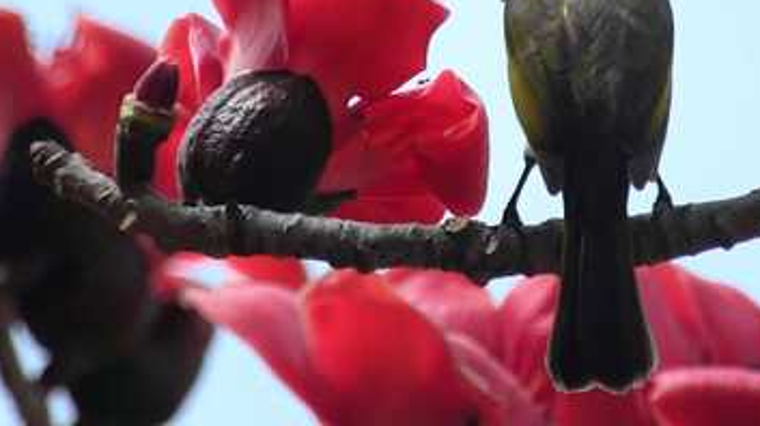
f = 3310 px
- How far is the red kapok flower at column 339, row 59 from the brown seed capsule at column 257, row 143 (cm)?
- 5.9cm
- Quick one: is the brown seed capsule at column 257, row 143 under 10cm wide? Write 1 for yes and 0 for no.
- 1
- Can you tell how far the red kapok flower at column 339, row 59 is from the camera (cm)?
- 104.5cm
